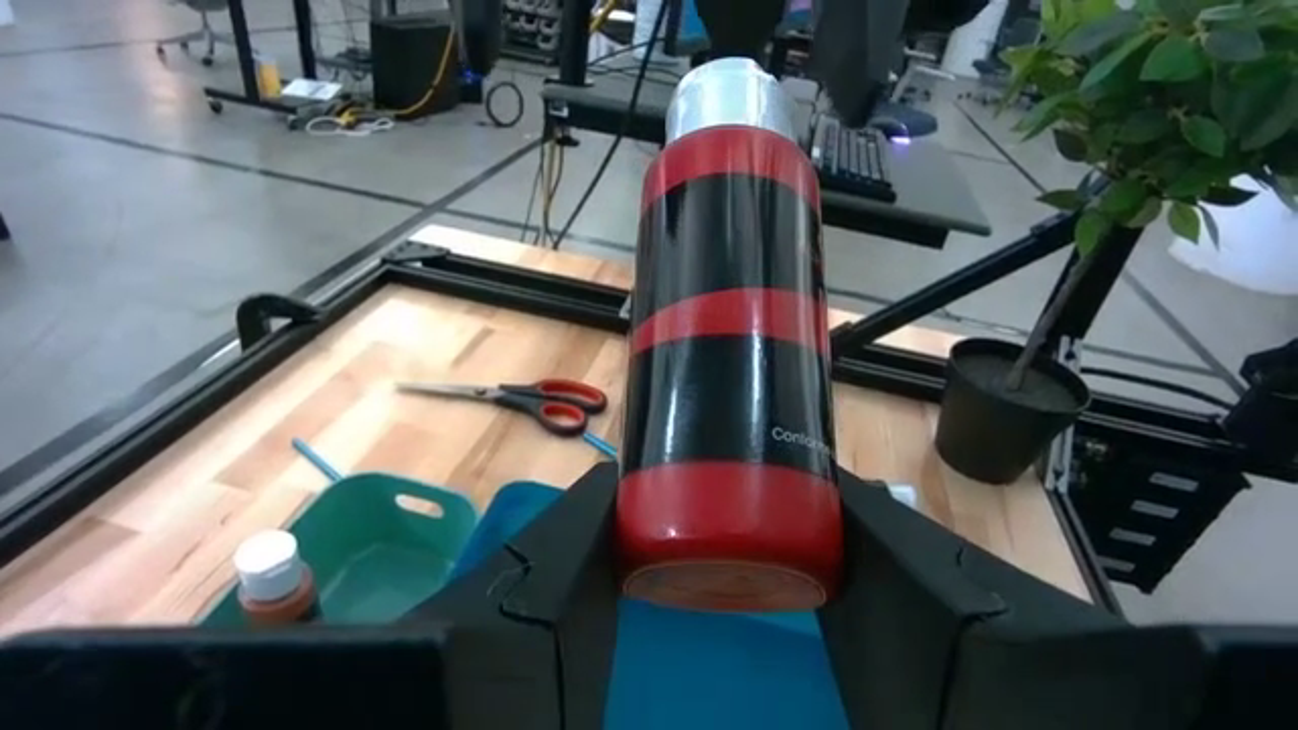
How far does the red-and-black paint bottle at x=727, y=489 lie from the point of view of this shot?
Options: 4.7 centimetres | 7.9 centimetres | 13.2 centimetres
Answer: 7.9 centimetres
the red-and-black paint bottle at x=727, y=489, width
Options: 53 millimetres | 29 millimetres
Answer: 29 millimetres
